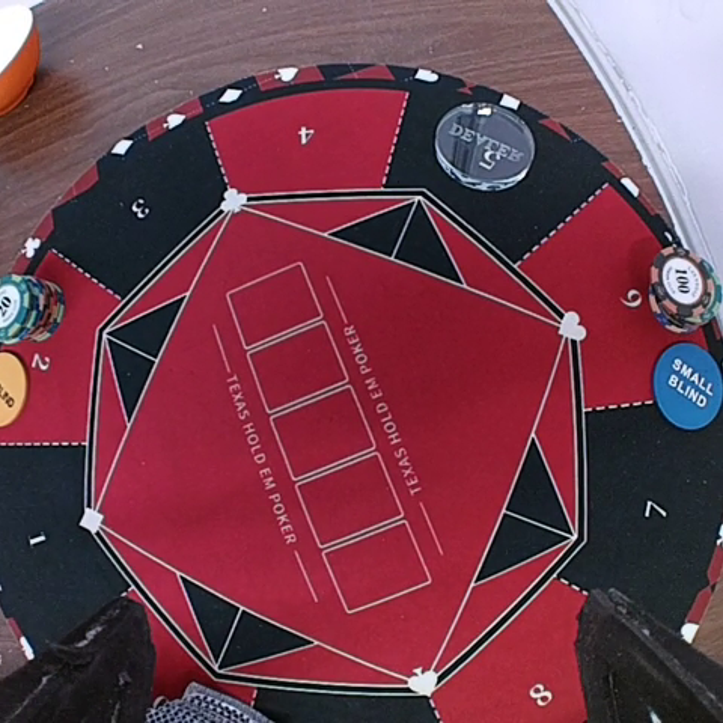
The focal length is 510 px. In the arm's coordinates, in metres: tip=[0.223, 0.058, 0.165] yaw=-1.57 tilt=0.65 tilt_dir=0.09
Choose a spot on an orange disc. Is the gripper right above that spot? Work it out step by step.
Orange disc: at (3, 377)
Where the gripper would land: (385, 541)
Gap right in the image ~ -0.242 m
Gap up in the image ~ 0.088 m
Image right, in the arm's axes = (cos(yaw), sin(yaw)) = (cos(-1.57), sin(-1.57)) = (0.001, -1.000)
Image up, in the arm's axes = (-sin(yaw), cos(yaw)) = (1.000, 0.001)
Move = gap right * image right + gap up * image up = -0.242 * (0.001, -1.000) + 0.088 * (1.000, 0.001) = (0.088, 0.242) m
Target = tip + move = (0.223, 0.058) + (0.088, 0.242) = (0.311, 0.300) m
Length of the move = sqrt(0.088**2 + 0.242**2) = 0.258 m
Lined up (within 0.02 m)? 0.258 >= 0.02, so no
